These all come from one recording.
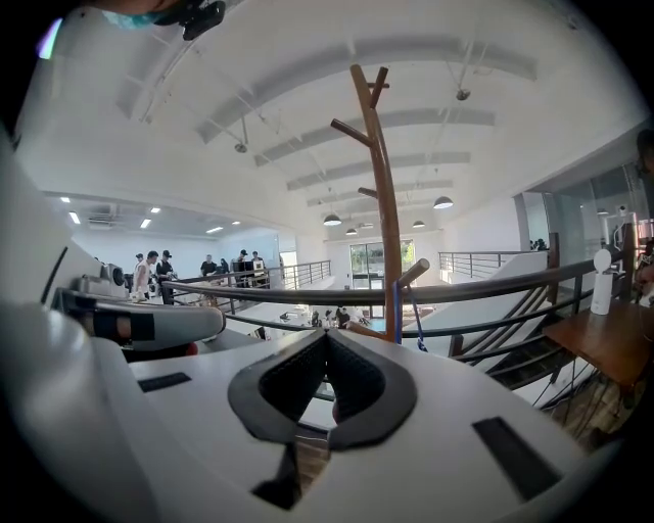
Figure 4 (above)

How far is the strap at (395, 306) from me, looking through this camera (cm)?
25 cm
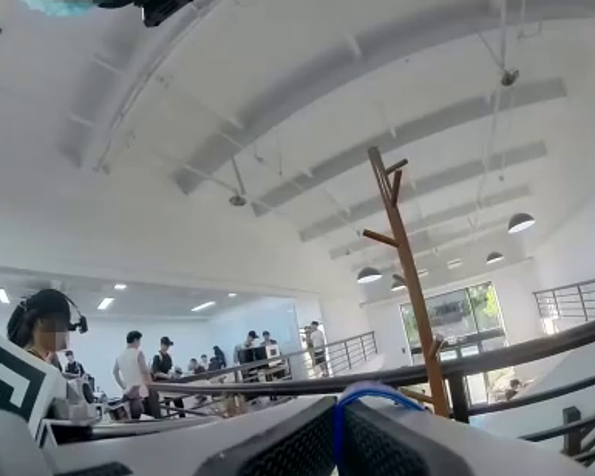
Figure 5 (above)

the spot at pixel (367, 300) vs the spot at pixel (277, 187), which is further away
The spot at pixel (367, 300)
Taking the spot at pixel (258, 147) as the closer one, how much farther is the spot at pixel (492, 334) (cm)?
112 cm
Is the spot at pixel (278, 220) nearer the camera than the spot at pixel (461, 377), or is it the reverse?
The spot at pixel (461, 377)
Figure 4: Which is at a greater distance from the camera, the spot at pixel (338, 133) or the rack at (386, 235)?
The spot at pixel (338, 133)
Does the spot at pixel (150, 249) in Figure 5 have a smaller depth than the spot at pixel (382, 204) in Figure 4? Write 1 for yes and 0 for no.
0
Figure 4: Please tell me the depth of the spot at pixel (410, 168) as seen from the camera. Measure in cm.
359 cm
